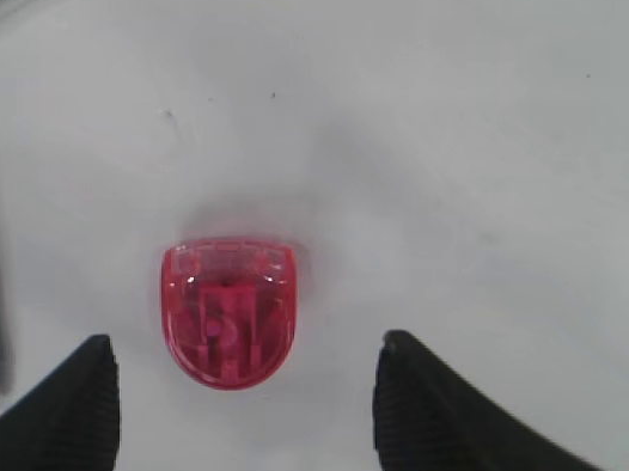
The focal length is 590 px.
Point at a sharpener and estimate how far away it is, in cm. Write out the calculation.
Pixel: (227, 311)
Edge pixels: (228, 237), (228, 390)
Size in pixels = 390 - 237 = 153 px
Physical size ≈ 4.2 cm
Distance from the camera = focal length * physical size / size in pixels = 590 * 4.2 / 153 = 16.2 cm
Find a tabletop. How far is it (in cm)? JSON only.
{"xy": [439, 120], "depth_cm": 15.7}
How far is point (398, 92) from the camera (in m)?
0.155
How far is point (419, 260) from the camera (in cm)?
16.9
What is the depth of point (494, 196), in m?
0.163
